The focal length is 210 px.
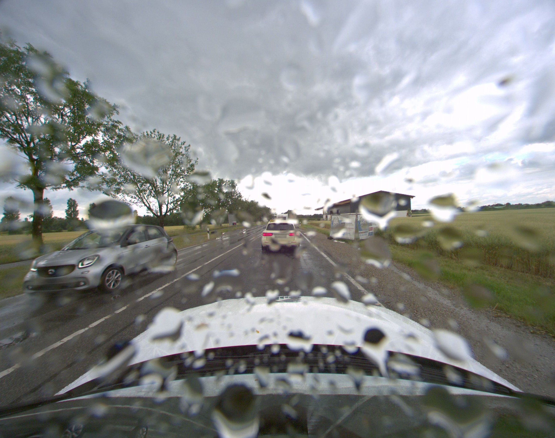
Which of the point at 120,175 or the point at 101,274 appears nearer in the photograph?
the point at 101,274

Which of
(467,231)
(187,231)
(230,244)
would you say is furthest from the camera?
(187,231)

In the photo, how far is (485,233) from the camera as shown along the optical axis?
311 inches

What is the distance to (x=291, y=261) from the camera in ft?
29.5

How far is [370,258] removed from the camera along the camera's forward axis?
8380 mm

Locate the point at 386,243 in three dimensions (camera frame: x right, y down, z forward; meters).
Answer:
(6.47, 1.59, 12.79)

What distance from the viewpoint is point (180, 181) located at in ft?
103

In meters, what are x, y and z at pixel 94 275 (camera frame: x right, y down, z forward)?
(-4.46, 1.36, 4.95)

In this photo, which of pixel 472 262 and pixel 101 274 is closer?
pixel 101 274

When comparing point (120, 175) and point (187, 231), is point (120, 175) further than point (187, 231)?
No

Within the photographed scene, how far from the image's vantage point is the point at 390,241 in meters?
13.2

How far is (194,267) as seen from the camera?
6.83 m

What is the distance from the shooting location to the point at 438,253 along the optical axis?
8859 millimetres

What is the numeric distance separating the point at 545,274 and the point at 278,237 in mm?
7992

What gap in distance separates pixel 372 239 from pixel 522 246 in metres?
9.50

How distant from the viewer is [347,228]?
48.3 ft

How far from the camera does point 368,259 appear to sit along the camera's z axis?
807cm

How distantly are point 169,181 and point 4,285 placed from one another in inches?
885

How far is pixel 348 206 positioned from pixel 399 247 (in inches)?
2773

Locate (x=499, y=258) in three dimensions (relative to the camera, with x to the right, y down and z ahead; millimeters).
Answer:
(6987, 1275, 6646)

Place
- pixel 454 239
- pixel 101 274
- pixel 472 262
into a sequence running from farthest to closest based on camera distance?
1. pixel 454 239
2. pixel 472 262
3. pixel 101 274

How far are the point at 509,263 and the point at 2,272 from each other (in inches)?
700

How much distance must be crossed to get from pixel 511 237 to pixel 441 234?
7.71 feet
